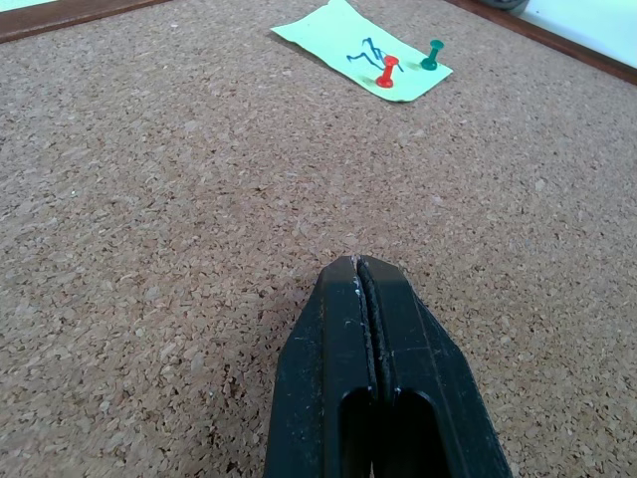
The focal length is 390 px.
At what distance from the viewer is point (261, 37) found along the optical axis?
0.179 meters

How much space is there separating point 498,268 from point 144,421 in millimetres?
106

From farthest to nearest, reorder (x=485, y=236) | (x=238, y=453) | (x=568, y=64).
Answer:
(x=568, y=64) → (x=485, y=236) → (x=238, y=453)

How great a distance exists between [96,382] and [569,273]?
0.139 m

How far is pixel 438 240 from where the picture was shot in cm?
12.5

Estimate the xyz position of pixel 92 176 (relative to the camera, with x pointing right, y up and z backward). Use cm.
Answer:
(-6.6, 1.9, -11.4)

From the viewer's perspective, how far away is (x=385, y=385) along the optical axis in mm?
62

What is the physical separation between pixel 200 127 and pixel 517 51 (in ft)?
0.635

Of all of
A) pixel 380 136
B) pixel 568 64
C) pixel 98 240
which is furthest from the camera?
pixel 568 64

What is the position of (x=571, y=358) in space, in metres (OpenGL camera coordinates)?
(0.071, -0.033, -0.109)

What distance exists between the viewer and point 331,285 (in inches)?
3.42

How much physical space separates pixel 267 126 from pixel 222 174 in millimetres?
29

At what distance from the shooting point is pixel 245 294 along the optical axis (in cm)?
10.1

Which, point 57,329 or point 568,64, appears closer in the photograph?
point 57,329

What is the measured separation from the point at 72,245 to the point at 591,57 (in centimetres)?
28.6

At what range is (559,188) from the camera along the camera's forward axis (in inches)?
6.03

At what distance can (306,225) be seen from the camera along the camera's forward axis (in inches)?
4.65

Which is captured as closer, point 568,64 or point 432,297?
point 432,297

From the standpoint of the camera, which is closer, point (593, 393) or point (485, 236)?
point (593, 393)

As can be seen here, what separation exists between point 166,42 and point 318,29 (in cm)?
7.3

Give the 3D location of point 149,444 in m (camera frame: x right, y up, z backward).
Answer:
(-0.034, -0.041, -0.078)

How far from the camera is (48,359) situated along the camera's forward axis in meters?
0.084

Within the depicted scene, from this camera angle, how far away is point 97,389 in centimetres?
8.2
